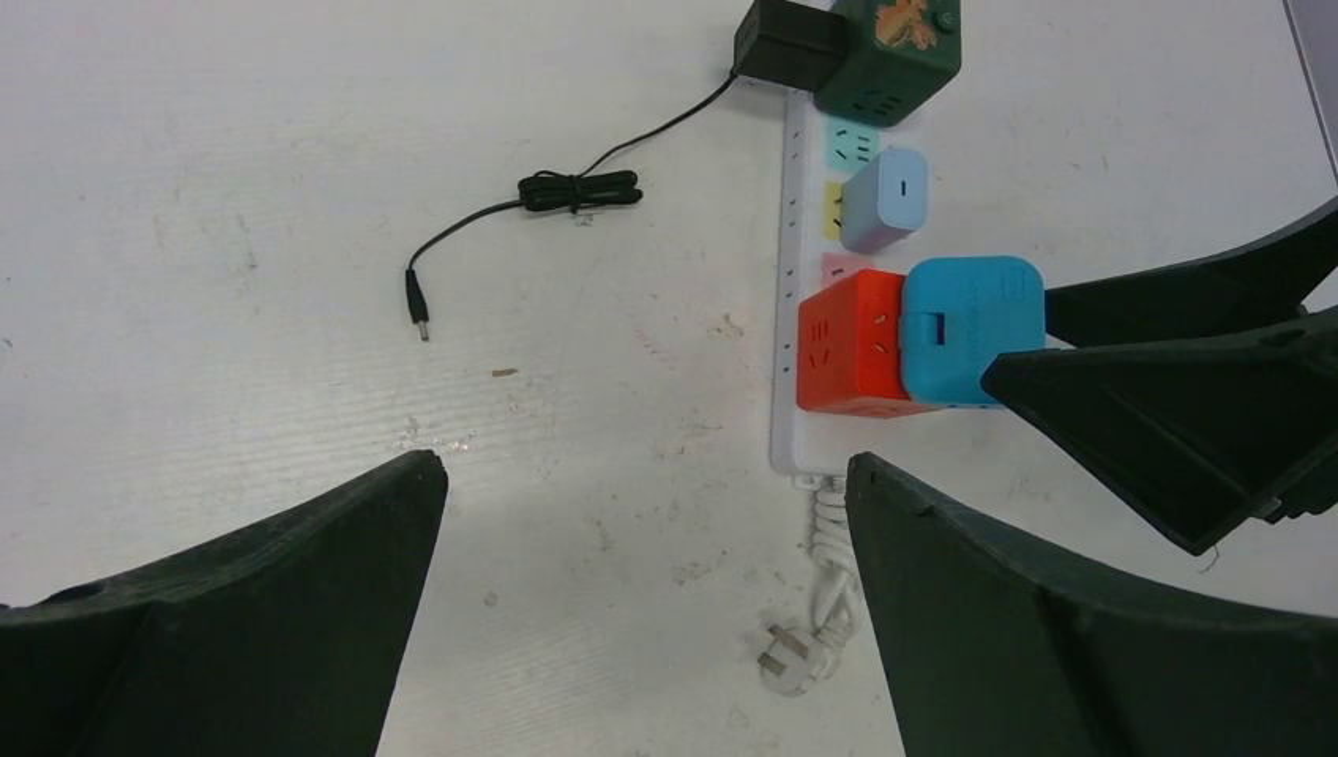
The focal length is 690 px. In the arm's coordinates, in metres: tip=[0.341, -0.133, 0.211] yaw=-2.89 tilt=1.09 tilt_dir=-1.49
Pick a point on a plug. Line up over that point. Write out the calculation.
Plug: at (884, 196)
Where the gripper would land: (526, 488)
Offset right in the image ≈ 0.160 m
Offset up in the image ≈ 0.145 m
Image right, in the arm's axes = (cos(yaw), sin(yaw)) = (cos(-2.89), sin(-2.89)) = (-0.969, -0.249)
Image up, in the arm's axes = (-sin(yaw), cos(yaw)) = (0.249, -0.969)
Move = offset right · image right + offset up · image up = 0.160 · (-0.969, -0.249) + 0.145 · (0.249, -0.969) = (-0.119, -0.180) m
New position = tip + move = (0.341, -0.133) + (-0.119, -0.180) = (0.222, -0.313) m
Length of the move = √((-0.119)² + (-0.180)²) = 0.216 m
Lined up before the move (within 0.02 m)? 0.216 ≥ 0.02, so no
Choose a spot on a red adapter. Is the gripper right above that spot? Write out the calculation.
Red adapter: at (852, 311)
Where the gripper would land: (526, 488)
Offset right in the image ≈ 0.130 m
Offset up in the image ≈ 0.078 m
Image right, in the arm's axes = (cos(yaw), sin(yaw)) = (cos(-2.89), sin(-2.89)) = (-0.969, -0.249)
Image up, in the arm's axes = (-sin(yaw), cos(yaw)) = (0.249, -0.969)
Move = offset right · image right + offset up · image up = 0.130 · (-0.969, -0.249) + 0.078 · (0.249, -0.969) = (-0.107, -0.108) m
New position = tip + move = (0.341, -0.133) + (-0.107, -0.108) = (0.234, -0.241) m
Length of the move = √((-0.107)² + (-0.108)²) = 0.152 m
Lined up (within 0.02 m)? 0.152 ≥ 0.02, so no
